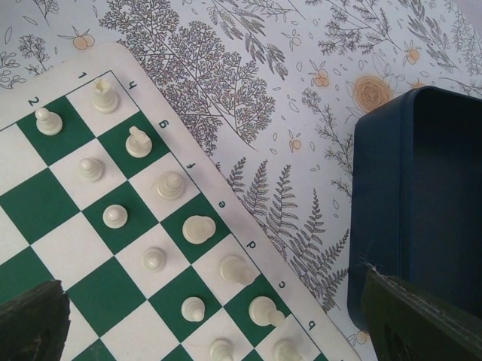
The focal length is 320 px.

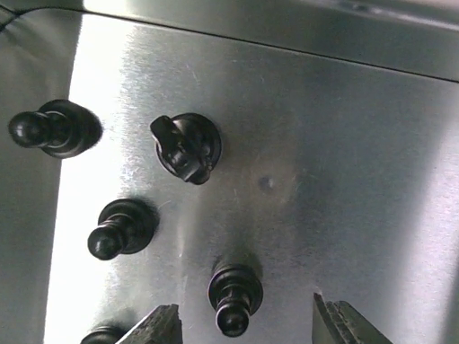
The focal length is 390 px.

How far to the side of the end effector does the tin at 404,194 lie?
1.7 inches to the right
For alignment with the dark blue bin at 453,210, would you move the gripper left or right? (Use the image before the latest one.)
right
